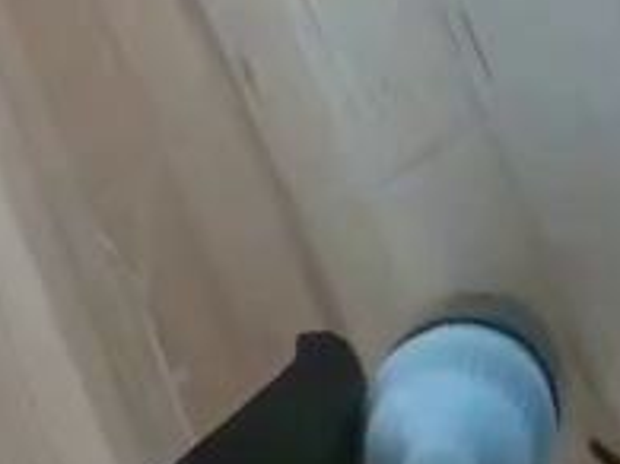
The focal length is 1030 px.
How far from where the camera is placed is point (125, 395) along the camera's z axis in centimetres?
13.4

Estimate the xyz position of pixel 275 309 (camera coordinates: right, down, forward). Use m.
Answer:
(-0.004, 0.010, 0.129)

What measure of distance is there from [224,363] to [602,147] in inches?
2.10

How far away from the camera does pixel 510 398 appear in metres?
0.086

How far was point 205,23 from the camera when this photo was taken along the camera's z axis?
13.0 cm

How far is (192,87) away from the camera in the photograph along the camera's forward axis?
131mm

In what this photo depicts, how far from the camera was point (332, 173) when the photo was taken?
12.7 cm

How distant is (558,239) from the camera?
4.76 inches

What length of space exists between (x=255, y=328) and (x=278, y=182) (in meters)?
0.018

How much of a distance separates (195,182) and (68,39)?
25 millimetres

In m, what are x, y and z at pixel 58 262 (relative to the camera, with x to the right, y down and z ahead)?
(-0.032, 0.004, 0.136)

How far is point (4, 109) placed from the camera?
0.137 meters

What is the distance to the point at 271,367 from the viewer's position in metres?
0.130

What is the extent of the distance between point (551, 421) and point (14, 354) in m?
0.075

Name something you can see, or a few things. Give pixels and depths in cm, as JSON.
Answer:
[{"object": "tiny white-capped food coloring bottle", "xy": [462, 424], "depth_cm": 8.4}]
